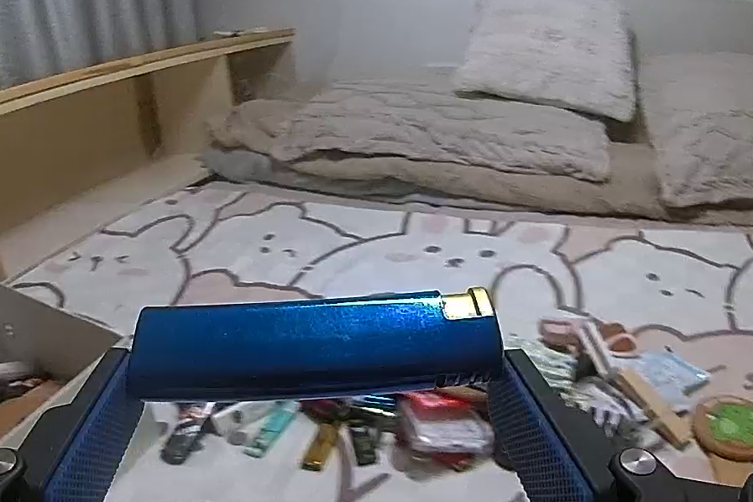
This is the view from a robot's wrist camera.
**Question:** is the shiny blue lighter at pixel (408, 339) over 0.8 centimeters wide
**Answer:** Yes

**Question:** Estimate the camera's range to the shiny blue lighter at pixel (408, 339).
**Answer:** Approx. 10.4 centimeters

